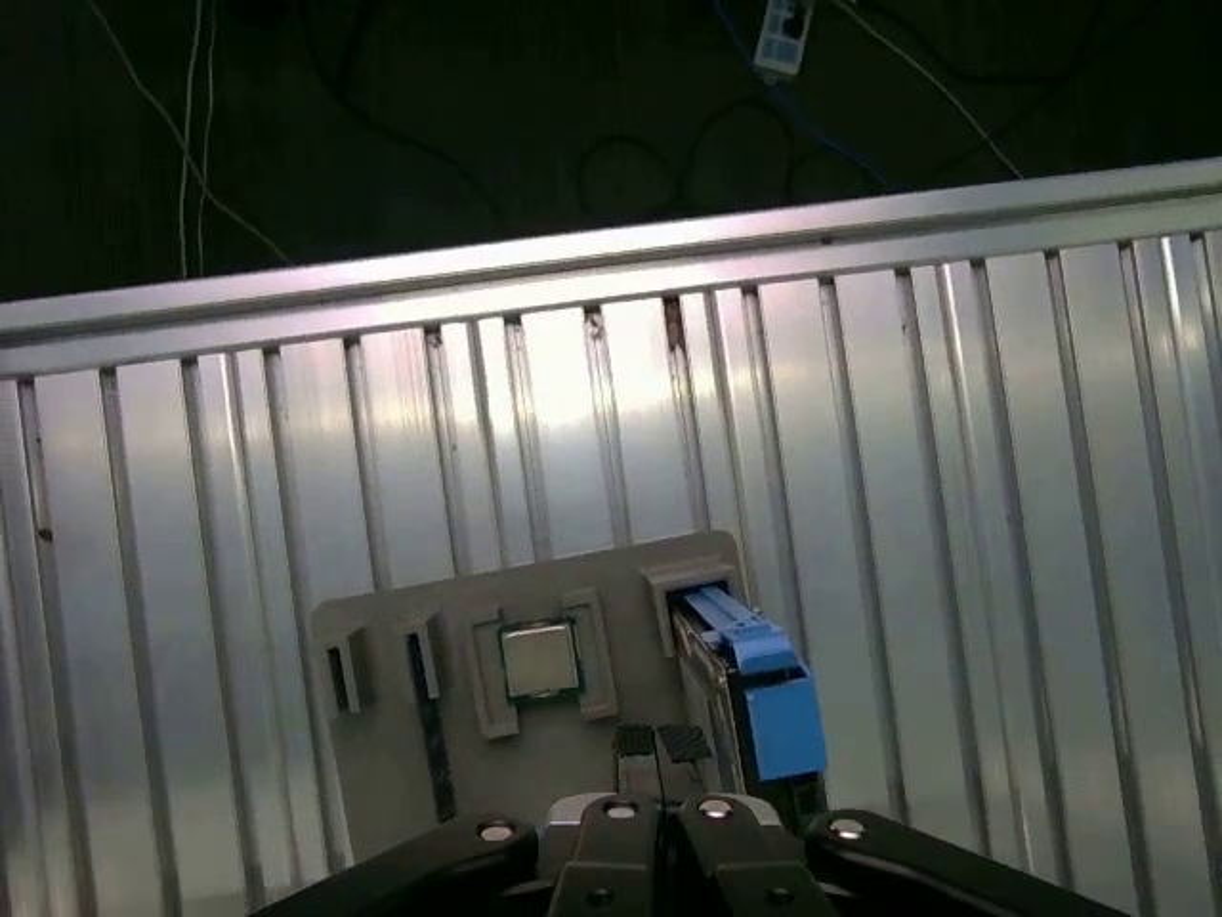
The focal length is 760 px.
How far should the jaws open to grab the small silver processor chip at (x=539, y=660)? (Unit: millimeters) A rough figure will do.

Roughly 33 millimetres

What depth would a depth sensor at the camera report for the small silver processor chip at (x=539, y=660)? (Unit: millimeters) A rough figure will do.

Roughly 352 millimetres

what depth is the blue strip at (x=736, y=640) at
(Unit: millimeters) A rough figure will do.

Roughly 223 millimetres

What's the straight distance from the blue strip at (x=736, y=640) over to the small silver processor chip at (x=539, y=660)? (Unit: millimeters) A rough figure will do.

Roughly 152 millimetres

